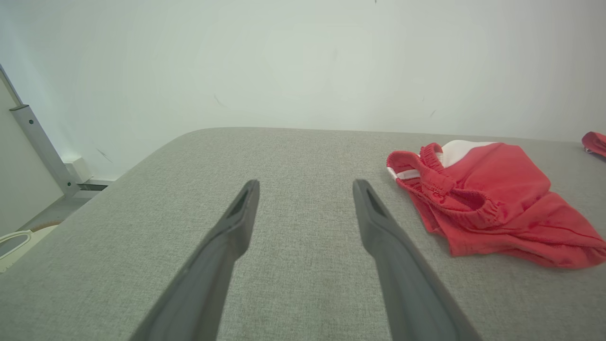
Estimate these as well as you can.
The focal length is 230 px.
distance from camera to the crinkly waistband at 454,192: 0.22 m
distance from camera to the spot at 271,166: 0.34 m
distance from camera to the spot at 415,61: 0.55 m
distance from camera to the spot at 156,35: 0.57 m
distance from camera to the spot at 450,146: 0.29 m
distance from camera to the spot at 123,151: 0.75 m
